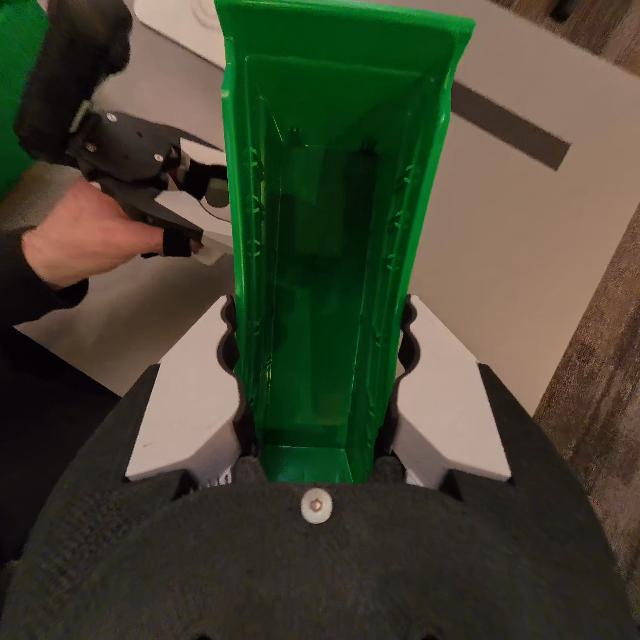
the spot at x=289, y=76 observed depth (m): 0.141
the spot at x=570, y=453 z distance from camera (m): 0.981
distance from camera to the spot at x=481, y=189 (m): 0.372
the spot at x=7, y=16 depth (m): 0.282
